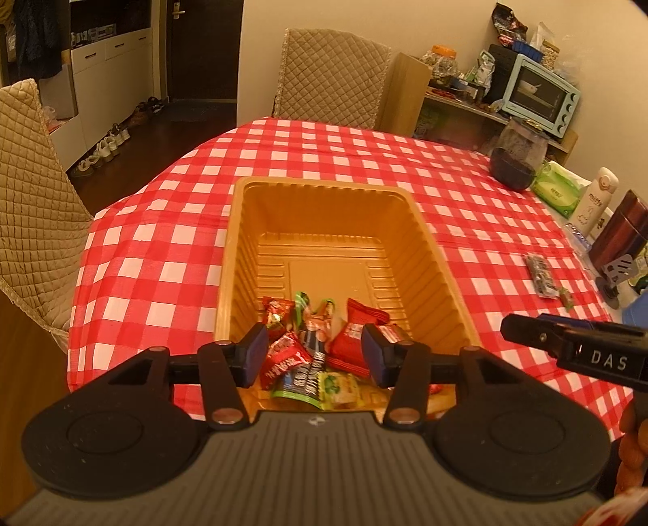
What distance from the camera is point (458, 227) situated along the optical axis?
0.45 m

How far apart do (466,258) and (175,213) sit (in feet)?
1.34

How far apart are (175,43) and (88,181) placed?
5.829 feet

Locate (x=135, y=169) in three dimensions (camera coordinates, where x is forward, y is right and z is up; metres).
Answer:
(1.762, -1.247, 0.593)

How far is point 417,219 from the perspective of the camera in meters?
0.34

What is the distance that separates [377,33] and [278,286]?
1345mm

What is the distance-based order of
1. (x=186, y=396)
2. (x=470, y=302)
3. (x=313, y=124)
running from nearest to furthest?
(x=186, y=396), (x=470, y=302), (x=313, y=124)

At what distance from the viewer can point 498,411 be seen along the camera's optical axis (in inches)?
2.13

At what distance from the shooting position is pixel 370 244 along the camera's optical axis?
1.267ft

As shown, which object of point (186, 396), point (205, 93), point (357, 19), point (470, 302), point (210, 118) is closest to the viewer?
point (186, 396)

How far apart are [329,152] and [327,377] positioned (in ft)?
1.42

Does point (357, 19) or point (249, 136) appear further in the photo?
point (357, 19)

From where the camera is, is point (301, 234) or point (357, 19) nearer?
point (301, 234)

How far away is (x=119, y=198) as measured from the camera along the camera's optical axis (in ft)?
5.07

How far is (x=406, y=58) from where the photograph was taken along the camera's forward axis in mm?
1081

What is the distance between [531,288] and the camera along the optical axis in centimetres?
37.6

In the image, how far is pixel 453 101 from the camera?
0.98 meters

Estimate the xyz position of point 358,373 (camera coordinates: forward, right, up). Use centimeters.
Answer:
(25.1, 3.8, -10.4)

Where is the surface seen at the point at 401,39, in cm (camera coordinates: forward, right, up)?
(110.3, 40.5, 100.7)

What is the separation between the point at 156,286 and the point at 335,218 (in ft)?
0.75

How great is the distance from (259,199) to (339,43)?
100.8 centimetres

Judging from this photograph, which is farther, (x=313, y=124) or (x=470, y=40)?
(x=470, y=40)

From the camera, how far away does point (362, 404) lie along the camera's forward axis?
9.27 inches
